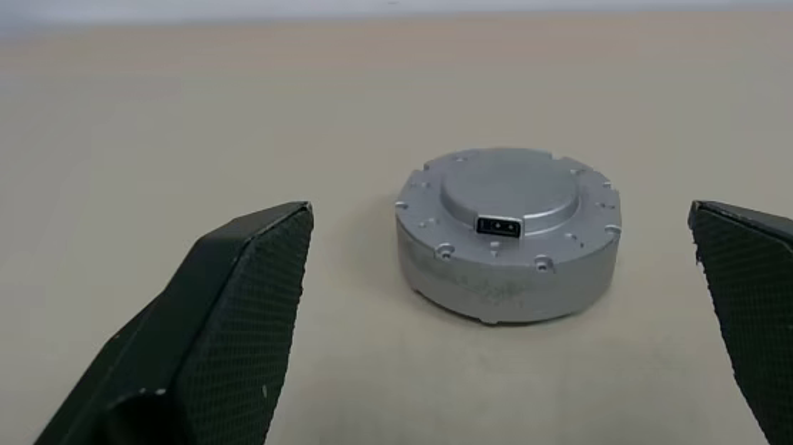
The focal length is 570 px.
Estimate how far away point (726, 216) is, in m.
0.09
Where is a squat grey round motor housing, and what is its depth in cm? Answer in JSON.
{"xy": [508, 231], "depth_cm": 20.5}
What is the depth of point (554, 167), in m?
0.24
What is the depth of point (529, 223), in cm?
20.5
